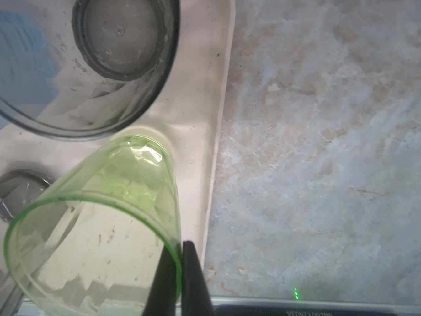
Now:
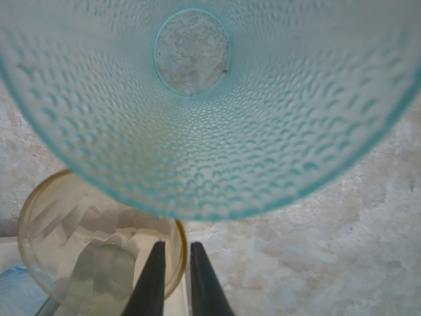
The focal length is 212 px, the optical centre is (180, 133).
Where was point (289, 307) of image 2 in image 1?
[340, 128]
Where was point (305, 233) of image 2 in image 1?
[397, 9]
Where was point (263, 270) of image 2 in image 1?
[326, 65]
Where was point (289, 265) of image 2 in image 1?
[360, 60]
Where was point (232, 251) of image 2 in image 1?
[294, 27]
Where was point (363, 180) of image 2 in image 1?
out of view
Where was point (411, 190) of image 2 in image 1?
out of view
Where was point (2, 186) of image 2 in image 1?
out of view
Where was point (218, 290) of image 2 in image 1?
on the gripper
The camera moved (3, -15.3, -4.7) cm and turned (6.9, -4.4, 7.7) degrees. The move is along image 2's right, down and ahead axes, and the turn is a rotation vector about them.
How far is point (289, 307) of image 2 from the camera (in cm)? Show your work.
Same point in image 1: (340, 128)
Lens distortion: small, but non-square pixels can throw off triangulation
Estimated depth ≈ 19.6 cm
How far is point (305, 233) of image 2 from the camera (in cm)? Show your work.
Same point in image 1: (397, 9)
Lens distortion: small, but non-square pixels can throw off triangulation
Estimated depth ≈ 17.7 cm
